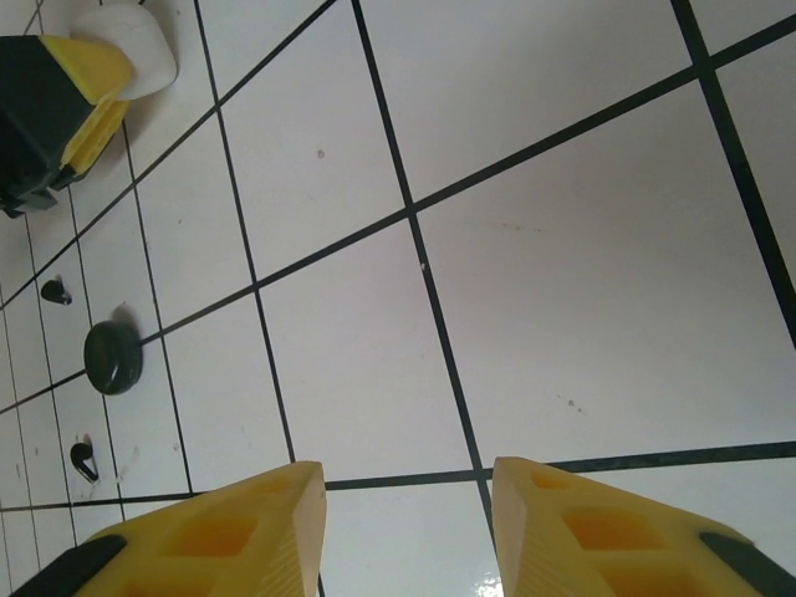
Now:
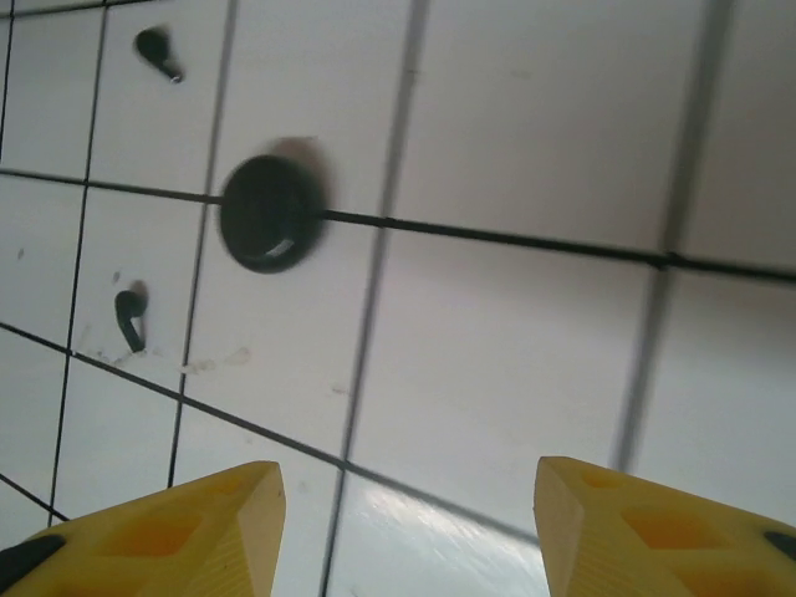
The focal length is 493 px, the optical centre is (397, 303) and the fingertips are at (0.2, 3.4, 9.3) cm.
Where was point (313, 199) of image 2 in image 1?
[128, 337]
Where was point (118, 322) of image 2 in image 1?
[76, 467]
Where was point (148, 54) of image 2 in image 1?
[50, 297]
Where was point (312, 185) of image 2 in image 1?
[127, 329]
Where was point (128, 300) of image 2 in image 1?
[79, 449]
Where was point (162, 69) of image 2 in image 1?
[60, 300]
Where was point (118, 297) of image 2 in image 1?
[72, 451]
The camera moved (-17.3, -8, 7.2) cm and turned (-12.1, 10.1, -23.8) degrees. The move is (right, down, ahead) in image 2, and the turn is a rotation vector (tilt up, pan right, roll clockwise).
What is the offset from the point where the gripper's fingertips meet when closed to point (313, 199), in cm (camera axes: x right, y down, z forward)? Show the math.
Same point in image 1: (128, 337)
Lens distortion: small
With the camera's turn undone = (128, 337) rotated by (12.1, -10.1, 23.8) degrees = (26, 82)
Disparity in x = 26 - 313 = -287 px
Pixels from centre = 26 - 397 = -371 px
Depth = (focal length · move right - pixels from centre · move ahead) / disparity = (493 · (-17.3) - (-371) · 7.2) / (-287) = (-8528.9 - (-2671.2)) / (-287) = -5857.7 / (-287) = 20.4 cm
Right of the camera = (x - centre x) · depth / focal length = (313 - 397) · 20.4 / 493 = -3.5 cm
Down from the camera = (y - centre y) · depth / focal length = (199 - 303) · 20.4 / 493 = -4.3 cm
Offset = (right, down, depth) - fingertips = (-3.5, -4.3, 20.4) - (0.2, 3.4, 9.3) = (-3.7, -7.7, 11.1) cm
Between the fingers? no
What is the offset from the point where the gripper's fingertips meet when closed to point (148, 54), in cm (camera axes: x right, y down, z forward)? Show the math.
Same point in image 1: (50, 297)
Lens distortion: small
With the camera's turn undone = (50, 297) rotated by (12.1, -10.1, 23.8) degrees = (-61, -11)
Disparity in x = -61 - 148 = -209 px
Pixels from centre = -61 - 397 = -458 px
Depth = (focal length · move right - pixels from centre · move ahead) / disparity = (493 · (-17.3) - (-458) · 7.2) / (-209) = (-8528.9 - (-3297.6)) / (-209) = -5231.3 / (-209) = 25.0 cm
Right of the camera ≈ -12.8 cm
Down from the camera ≈ -12.8 cm
Offset = (right, down, depth) - fingertips = (-12.8, -12.8, 25.0) - (0.2, 3.4, 9.3) = (-13.0, -16.2, 15.7) cm
Between the fingers? no
